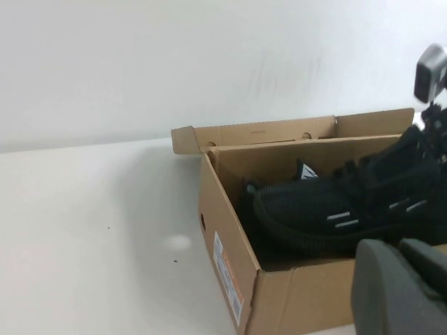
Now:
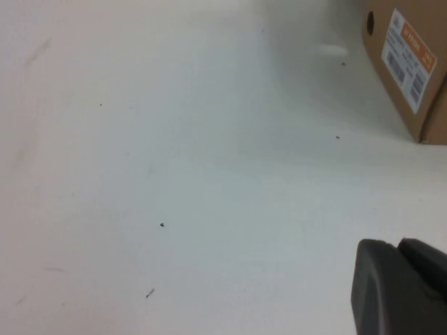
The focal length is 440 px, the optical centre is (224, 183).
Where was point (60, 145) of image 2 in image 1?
out of view
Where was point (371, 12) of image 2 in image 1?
[201, 214]
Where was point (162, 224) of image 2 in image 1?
out of view
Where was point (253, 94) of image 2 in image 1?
[117, 320]
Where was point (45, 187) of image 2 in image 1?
out of view
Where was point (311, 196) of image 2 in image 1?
out of view
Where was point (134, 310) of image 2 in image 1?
out of view
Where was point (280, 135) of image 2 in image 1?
out of view
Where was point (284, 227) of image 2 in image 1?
out of view
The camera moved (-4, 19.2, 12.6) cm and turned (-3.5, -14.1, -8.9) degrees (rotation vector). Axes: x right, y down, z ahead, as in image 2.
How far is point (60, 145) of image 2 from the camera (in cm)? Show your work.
In image 1: out of view, so can't triangulate
Depth: about 32.5 cm
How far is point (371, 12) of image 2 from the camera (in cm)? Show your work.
In image 1: (201, 214)
Lens distortion: small
Without the rotation = (201, 214) rotated by (3.5, 14.1, 8.9) degrees = (307, 192)
Disparity in y = 192 - 12 = 180 px
Pixels from centre = 192 - 183 = 9 px
Depth = (focal length * move down - pixels from centre * move ahead) / disparity = (440 * 19.2 - 9 * 12.6) / 180 = (8448 - 113.4) / 180 = 8334.6 / 180 = 46.3 cm
